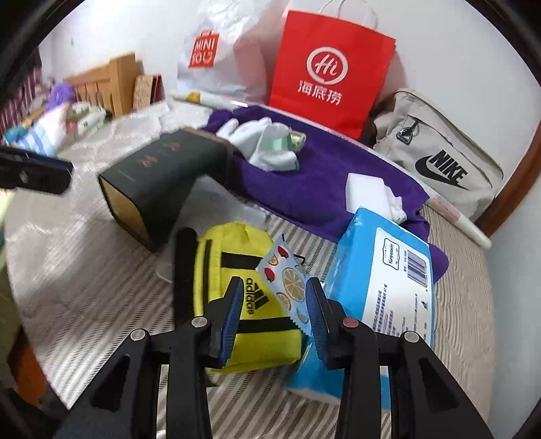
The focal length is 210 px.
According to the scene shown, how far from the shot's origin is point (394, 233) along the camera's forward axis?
0.161 meters

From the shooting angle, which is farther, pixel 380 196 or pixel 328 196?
pixel 328 196

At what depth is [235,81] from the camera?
37.3cm

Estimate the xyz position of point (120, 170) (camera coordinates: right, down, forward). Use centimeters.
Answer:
(-13.2, -5.1, 13.8)

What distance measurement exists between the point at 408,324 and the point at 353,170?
0.907ft

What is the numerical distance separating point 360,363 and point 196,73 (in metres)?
0.555

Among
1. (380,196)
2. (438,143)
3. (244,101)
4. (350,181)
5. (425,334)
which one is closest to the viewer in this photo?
(425,334)

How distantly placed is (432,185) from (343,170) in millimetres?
207

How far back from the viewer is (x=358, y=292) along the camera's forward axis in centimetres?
11.7

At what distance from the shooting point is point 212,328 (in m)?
0.074

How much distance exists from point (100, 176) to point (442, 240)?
478 millimetres

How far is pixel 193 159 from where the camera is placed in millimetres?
165

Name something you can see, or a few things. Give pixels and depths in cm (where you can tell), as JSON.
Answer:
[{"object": "fruit-print packet", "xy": [287, 287]}, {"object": "yellow pouch", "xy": [262, 349], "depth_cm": 11.0}]

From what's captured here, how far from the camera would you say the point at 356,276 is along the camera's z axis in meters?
0.126

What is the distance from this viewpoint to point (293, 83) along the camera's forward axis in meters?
0.370

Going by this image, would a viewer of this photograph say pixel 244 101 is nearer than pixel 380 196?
No

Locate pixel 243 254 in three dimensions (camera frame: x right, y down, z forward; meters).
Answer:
(-0.023, 0.018, 0.148)

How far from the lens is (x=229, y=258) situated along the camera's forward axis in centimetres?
14.2
